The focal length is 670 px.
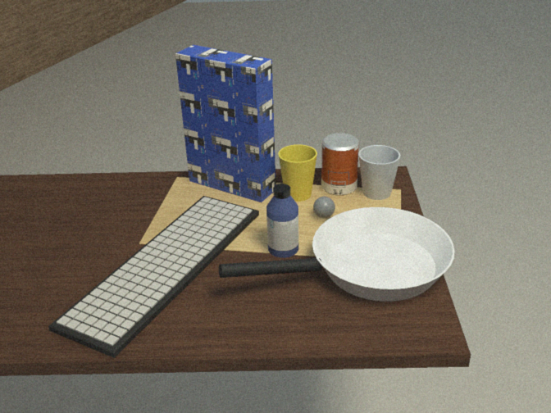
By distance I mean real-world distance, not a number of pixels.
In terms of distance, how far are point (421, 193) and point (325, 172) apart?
1611 millimetres

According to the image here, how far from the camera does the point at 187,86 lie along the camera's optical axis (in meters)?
1.305

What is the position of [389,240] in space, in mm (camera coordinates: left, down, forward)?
(-208, 62, 1220)

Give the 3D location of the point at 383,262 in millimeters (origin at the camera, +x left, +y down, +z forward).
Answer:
(-189, 98, 1164)

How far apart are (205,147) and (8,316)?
50.0 cm

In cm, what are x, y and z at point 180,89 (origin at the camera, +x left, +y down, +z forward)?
(18.7, -23.1, 131.8)

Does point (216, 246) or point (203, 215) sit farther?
point (203, 215)

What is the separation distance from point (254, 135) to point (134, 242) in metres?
0.304

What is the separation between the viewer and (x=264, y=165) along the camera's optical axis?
1.320m

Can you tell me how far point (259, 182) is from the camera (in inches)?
52.19

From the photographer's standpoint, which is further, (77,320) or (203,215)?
(203,215)

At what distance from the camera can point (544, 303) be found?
7.380ft

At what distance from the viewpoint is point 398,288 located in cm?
103.9

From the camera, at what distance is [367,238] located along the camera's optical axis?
1227 mm

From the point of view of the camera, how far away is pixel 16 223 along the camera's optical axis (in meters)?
1.313

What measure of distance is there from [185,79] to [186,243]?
32.7 cm

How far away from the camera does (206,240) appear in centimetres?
121.4

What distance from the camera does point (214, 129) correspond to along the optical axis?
132.2 centimetres

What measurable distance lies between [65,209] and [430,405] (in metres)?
1.166

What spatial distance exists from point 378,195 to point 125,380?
3.565ft

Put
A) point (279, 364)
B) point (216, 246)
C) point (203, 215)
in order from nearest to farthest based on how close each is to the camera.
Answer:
1. point (279, 364)
2. point (216, 246)
3. point (203, 215)

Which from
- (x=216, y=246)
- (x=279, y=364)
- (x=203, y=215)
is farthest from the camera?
(x=203, y=215)

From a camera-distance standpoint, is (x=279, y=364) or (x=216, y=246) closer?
(x=279, y=364)
